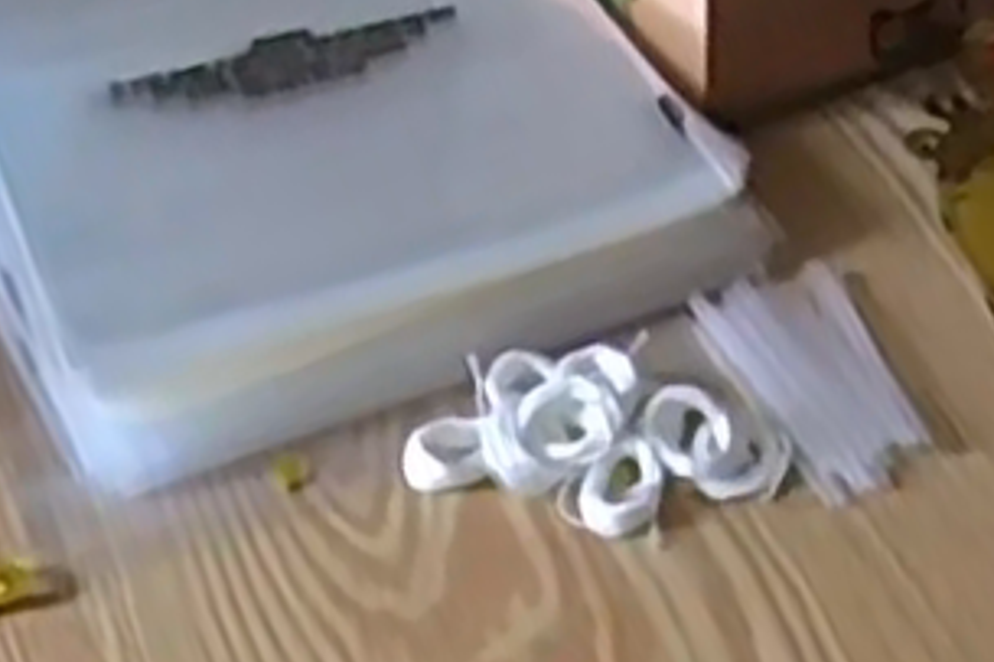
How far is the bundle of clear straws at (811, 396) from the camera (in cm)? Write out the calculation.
Edge pixels: (743, 278), (866, 494)
Physical span ≈ 7.2 cm
Span in pixels = √((866 - 743)² + (494 - 278)²) = 249 px
Focal length ≈ 2010 px
Distance from the camera = focal length · physical span / span in pixels = 2010 · 7.2 / 249 = 58.1 cm
